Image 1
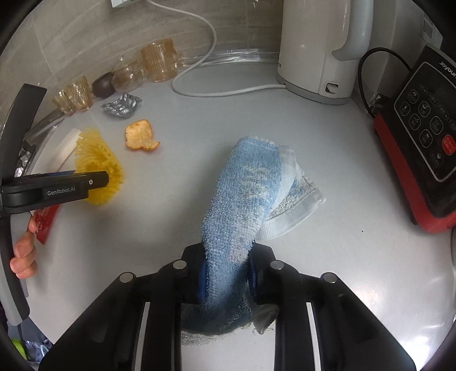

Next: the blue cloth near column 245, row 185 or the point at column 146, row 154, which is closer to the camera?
the blue cloth near column 245, row 185
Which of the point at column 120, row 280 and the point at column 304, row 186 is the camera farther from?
the point at column 304, row 186
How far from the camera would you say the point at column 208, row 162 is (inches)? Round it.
7 inches
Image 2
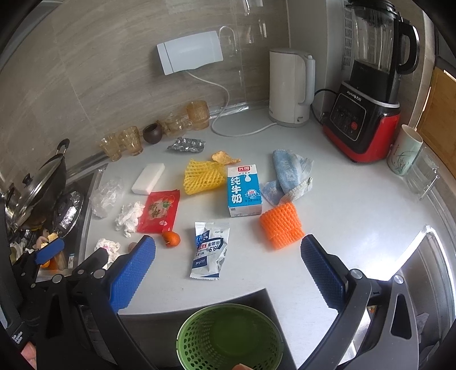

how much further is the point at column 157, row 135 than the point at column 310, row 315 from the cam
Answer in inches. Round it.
14 inches
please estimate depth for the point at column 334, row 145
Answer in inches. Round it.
18 inches
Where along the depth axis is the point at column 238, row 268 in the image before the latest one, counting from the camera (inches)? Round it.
4 inches
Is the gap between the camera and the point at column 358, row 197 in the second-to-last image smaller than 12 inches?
yes
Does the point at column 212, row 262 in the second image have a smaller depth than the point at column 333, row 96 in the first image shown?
no
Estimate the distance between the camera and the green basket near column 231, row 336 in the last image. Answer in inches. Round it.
19 inches
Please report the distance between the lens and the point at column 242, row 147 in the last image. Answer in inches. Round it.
19 inches
